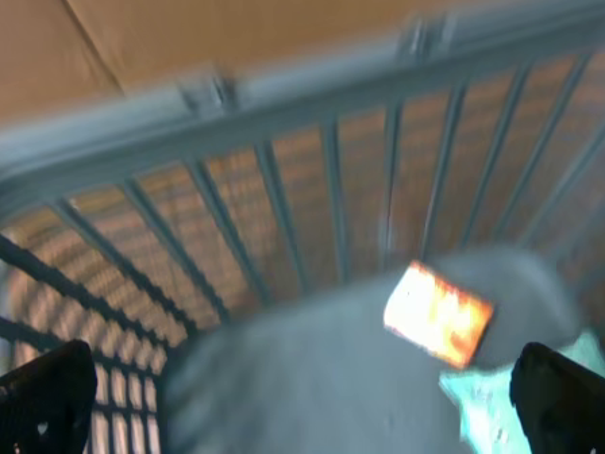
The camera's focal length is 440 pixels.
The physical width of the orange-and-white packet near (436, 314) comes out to 0.076 m.
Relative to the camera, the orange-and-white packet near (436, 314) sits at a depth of 0.356 m.
